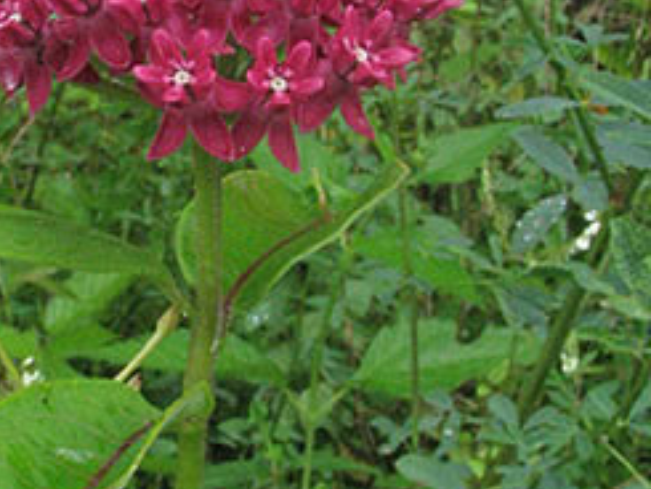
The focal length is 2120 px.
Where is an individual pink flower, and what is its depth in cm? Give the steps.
Position in the image: (277, 99)
Opposite edges: (248, 152), (301, 41)
Size in the image = sqrt((301 - 248)^2 + (152 - 41)^2) = 123 px
Physical size: about 1.9 cm
Depth = focal length * physical size / size in the image = 2120 * 1.9 / 123 = 32.7 cm
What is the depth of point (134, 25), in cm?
32.5
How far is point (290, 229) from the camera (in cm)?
35.2
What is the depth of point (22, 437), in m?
0.32
